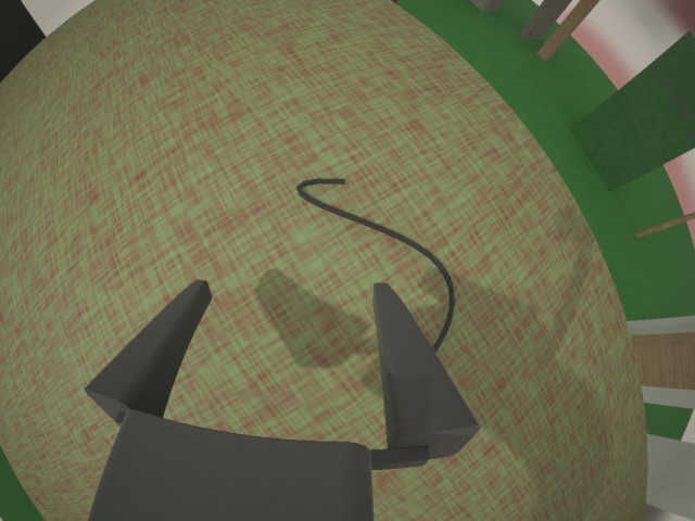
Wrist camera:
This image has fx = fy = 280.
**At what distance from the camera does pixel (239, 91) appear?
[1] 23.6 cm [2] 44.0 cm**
1

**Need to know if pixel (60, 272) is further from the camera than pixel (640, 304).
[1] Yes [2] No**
2

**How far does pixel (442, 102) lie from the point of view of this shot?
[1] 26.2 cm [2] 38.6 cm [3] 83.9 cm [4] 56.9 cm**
1

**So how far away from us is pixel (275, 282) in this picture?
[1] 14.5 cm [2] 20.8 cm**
2

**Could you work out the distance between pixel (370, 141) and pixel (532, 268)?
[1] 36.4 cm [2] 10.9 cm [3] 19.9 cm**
3

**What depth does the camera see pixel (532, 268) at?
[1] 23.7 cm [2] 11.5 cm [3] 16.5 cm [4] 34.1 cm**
1

